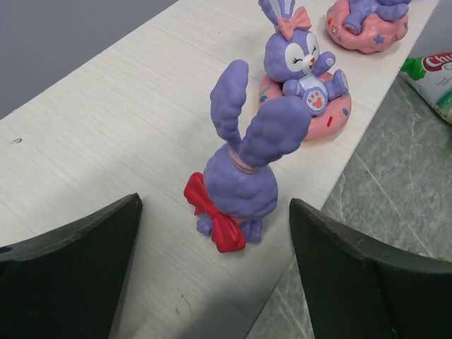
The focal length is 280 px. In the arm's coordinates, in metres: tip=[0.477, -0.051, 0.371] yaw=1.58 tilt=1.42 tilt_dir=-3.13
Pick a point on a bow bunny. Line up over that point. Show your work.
Bow bunny: pixel (244, 183)
Spot straight below the gripper: (214, 204)
Error right in the picture ≈ 0.013 m
Error up in the picture ≈ -0.008 m (as if seen from straight overhead; perspective puts the point's pixel above the landing spot)
Picture right, in the arm's axes = (cos(yaw), sin(yaw)) = (cos(1.58), sin(1.58)) = (-0.009, 1.000)
Picture up, in the arm's axes = (-sin(yaw), cos(yaw)) = (-1.000, -0.009)
Move = error right × picture right + error up × picture up = 0.013 × (-0.009, 1.000) + (-0.008) × (-1.000, -0.009) = (0.008, 0.013) m
Target = tip + move = (0.477, -0.051) + (0.008, 0.013) = (0.485, -0.038) m
Length of the move = √(0.008² + 0.013²) = 0.015 m
Lined up to begin with (within 0.02 m)? 0.015 < 0.02, so yes
